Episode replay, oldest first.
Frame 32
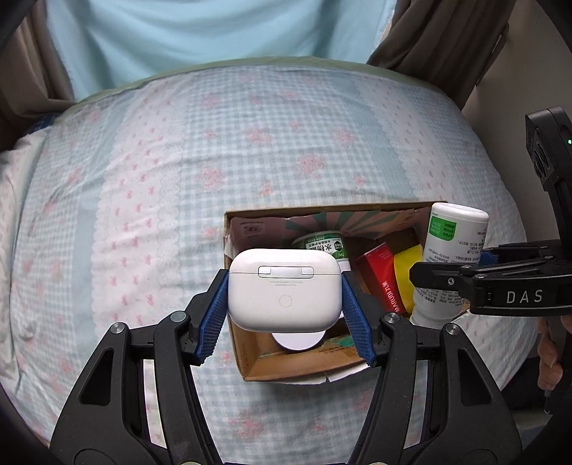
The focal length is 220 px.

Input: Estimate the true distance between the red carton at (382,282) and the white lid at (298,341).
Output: ~13.7 cm
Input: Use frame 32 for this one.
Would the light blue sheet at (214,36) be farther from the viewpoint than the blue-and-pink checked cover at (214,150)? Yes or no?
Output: yes
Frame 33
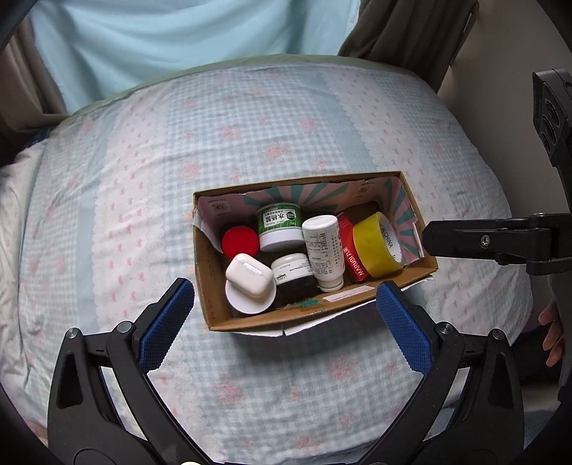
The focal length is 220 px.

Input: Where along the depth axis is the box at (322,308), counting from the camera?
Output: ~23.7 cm
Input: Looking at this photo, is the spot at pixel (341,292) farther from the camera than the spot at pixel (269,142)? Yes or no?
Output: no
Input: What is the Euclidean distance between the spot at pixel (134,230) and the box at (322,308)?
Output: ~34.3 cm
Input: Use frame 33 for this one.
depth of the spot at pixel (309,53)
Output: ~77.6 cm
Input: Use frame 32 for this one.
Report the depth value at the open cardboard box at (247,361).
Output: ~17.8 cm
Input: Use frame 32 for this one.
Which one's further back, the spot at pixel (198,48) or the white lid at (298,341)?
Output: the spot at pixel (198,48)
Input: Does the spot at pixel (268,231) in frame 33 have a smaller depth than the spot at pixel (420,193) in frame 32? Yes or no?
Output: yes
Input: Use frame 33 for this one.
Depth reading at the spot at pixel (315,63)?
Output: ~55.3 cm
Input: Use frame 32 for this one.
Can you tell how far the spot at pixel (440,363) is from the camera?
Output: ~5.1 cm
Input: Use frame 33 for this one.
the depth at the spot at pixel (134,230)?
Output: ~33.4 cm
